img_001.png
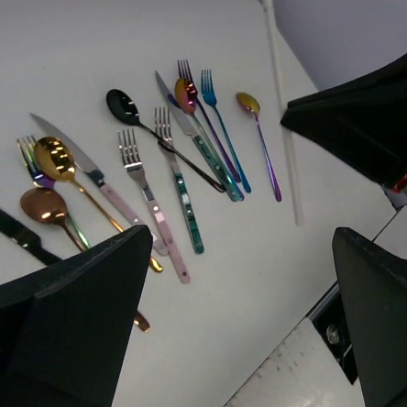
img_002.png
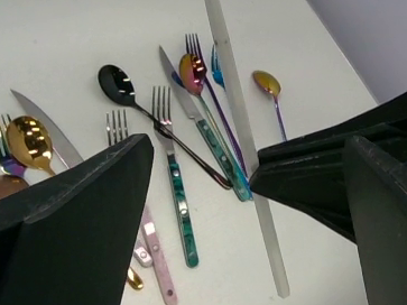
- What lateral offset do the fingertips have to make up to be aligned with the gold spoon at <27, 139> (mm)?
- 226mm to the left.
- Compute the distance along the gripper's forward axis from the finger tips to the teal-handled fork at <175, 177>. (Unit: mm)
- Approx. 160mm.
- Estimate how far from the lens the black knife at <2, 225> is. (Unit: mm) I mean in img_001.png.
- Approx. 369mm.
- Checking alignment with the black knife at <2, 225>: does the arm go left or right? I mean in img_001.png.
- Left.
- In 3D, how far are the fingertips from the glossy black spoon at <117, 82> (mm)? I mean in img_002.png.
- Approx. 400mm.
